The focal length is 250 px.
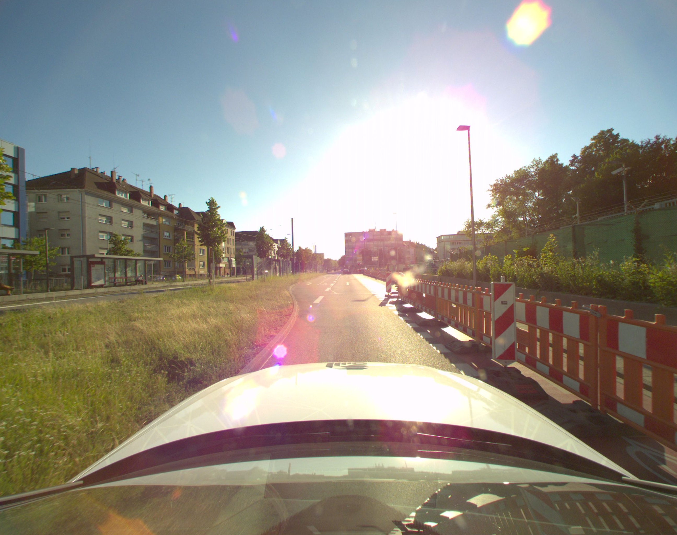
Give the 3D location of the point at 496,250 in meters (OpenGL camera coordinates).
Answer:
(10.02, 0.97, -16.57)

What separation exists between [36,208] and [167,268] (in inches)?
861

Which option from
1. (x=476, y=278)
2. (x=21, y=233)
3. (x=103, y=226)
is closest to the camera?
(x=476, y=278)

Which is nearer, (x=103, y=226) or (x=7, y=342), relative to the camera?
(x=7, y=342)

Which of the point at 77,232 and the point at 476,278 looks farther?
the point at 77,232

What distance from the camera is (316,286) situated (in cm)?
2149

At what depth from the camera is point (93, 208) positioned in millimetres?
41102

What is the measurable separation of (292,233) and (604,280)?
3899cm

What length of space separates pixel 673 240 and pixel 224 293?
17.6m

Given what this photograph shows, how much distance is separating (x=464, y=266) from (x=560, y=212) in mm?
36360

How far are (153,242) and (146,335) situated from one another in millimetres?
61905

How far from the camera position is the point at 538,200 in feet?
149

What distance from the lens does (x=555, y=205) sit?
3974cm

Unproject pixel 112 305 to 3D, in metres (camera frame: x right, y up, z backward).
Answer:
(-8.65, -1.46, -9.48)

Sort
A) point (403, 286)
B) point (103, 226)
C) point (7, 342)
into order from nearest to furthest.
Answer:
point (7, 342)
point (403, 286)
point (103, 226)

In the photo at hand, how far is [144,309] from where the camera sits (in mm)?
8829

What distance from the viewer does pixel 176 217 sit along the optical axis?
200 feet

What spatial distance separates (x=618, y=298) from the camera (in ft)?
17.8

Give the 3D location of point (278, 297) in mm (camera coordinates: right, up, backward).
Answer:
(-3161, -1501, -12425)

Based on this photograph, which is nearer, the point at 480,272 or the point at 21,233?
the point at 480,272

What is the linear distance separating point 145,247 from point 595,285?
65.1 meters

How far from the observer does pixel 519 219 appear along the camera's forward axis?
52832 mm

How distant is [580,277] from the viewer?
21.2 feet
